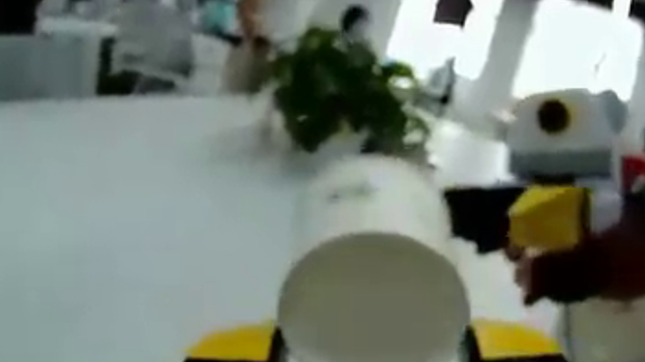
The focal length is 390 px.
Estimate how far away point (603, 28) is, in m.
4.302
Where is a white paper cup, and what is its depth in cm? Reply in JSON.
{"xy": [373, 313], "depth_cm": 10.7}
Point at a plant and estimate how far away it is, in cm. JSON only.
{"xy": [333, 87], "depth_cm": 74.2}
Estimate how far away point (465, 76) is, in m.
5.327
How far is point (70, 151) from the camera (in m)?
0.601
